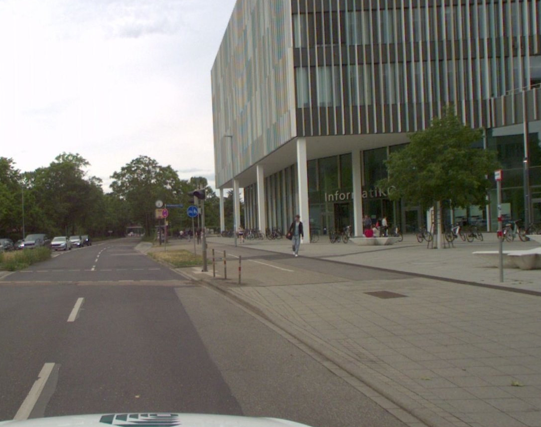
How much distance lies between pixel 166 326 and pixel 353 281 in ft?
20.6

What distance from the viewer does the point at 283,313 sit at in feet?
28.9

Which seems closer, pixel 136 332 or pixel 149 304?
pixel 136 332

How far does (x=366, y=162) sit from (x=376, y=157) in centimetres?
643

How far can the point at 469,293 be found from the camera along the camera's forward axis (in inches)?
409

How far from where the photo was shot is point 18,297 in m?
10.7

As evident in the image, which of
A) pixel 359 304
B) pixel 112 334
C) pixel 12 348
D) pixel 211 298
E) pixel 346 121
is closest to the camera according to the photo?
pixel 12 348

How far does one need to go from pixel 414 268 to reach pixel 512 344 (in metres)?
8.89

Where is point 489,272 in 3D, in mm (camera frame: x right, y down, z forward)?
(5071, 1456, 13907)

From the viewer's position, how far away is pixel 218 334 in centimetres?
732

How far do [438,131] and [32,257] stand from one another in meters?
20.1

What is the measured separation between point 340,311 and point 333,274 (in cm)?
575

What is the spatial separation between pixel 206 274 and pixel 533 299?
10.3 m

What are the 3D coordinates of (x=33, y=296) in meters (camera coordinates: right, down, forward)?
(-5.96, 2.08, 11.02)

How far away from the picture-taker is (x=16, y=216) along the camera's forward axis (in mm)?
63492

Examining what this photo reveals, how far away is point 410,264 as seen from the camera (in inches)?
673

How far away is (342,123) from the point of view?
1568 inches

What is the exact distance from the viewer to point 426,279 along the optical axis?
1288 cm

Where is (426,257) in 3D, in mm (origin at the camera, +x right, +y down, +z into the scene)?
(5136, 1561, 19353)

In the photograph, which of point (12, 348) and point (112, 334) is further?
point (112, 334)

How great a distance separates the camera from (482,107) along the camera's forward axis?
42248mm

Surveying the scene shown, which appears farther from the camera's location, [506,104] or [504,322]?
[506,104]

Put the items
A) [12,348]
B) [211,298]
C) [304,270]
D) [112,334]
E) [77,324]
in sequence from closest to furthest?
[12,348] < [112,334] < [77,324] < [211,298] < [304,270]
